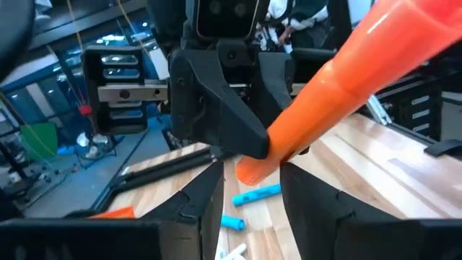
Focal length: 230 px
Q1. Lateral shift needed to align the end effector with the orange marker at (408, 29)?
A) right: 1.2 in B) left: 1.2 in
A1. A

